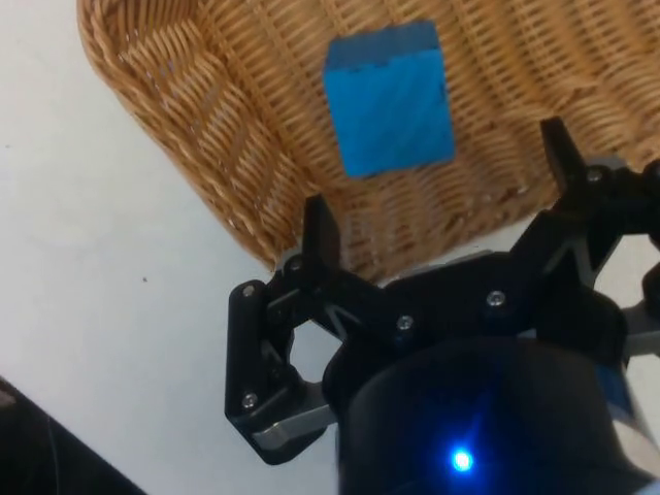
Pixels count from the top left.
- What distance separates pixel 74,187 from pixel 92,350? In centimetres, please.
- The distance is about 13.3 centimetres.
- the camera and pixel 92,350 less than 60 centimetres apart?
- Yes.
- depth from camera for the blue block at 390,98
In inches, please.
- Depth: 10.2 inches.
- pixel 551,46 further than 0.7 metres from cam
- No.
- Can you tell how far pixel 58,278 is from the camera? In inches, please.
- The depth is 16.5 inches.
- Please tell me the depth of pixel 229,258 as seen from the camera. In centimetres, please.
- Approximately 39.6 centimetres.
